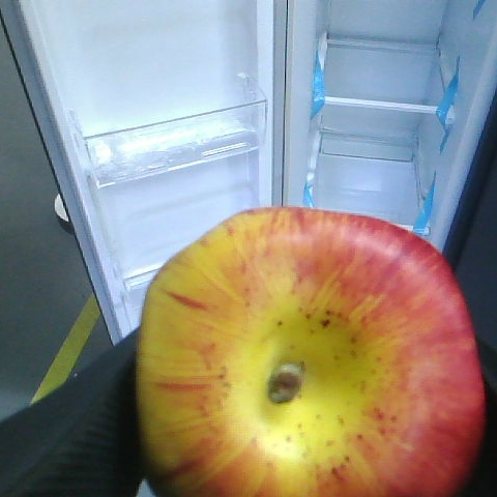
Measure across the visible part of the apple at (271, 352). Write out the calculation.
True span ≈ 6.1 cm
Edges: (138, 352), (476, 352)
Span in pixels = 476 - 138 = 338 px
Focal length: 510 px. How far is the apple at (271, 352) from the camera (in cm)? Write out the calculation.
Depth = focal length * true span / span in pixels = 510 * 6.1 / 338 = 9.2 cm
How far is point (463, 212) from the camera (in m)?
1.047
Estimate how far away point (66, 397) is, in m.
0.088
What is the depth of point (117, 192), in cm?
81.8
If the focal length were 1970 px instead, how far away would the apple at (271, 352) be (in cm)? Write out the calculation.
Depth = focal length * true span / span in pixels = 1970 * 6.1 / 338 = 35.6 cm
